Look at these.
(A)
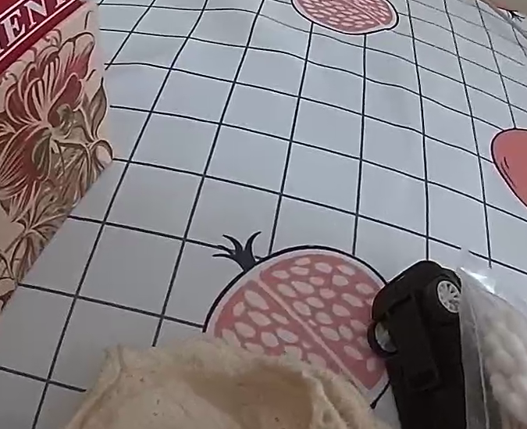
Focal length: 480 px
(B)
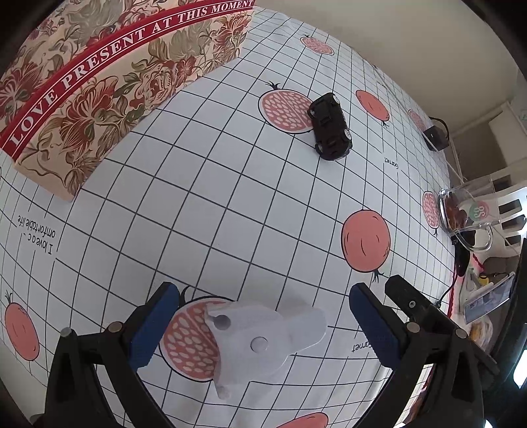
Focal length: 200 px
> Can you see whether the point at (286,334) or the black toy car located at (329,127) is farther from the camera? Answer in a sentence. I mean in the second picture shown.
Of the point at (286,334) and the black toy car located at (329,127), the camera is farther from the black toy car located at (329,127).
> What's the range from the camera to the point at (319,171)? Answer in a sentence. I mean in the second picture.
Looking through the camera, the point at (319,171) is about 168 millimeters away.
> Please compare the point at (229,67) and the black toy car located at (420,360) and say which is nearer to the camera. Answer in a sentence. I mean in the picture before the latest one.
Between the point at (229,67) and the black toy car located at (420,360), the lens is nearest to the black toy car located at (420,360).
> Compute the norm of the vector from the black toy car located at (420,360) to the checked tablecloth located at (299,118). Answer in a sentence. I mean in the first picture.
Measured point to point, the black toy car located at (420,360) and the checked tablecloth located at (299,118) are 114 millimeters apart.
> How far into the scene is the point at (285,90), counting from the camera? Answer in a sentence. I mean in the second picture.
The point at (285,90) lies at roughly 178 millimeters from the camera.
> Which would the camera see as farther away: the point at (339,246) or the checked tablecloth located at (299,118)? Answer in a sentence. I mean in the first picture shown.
Of the point at (339,246) and the checked tablecloth located at (299,118), the one farther from the camera is the checked tablecloth located at (299,118).
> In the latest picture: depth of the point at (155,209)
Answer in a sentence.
The estimated depth of the point at (155,209) from the camera is 123 millimeters.
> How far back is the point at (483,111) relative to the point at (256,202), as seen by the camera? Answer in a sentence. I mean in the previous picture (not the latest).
The distance from the camera to the point at (483,111) minus the distance to the point at (256,202) comes out to 61 millimeters.
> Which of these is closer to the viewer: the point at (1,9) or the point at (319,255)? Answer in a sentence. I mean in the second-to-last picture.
Of the point at (1,9) and the point at (319,255), nearest the camera position is the point at (1,9).
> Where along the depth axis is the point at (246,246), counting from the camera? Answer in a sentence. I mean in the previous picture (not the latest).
Relative to the camera, the point at (246,246) sits at a depth of 162 millimeters.
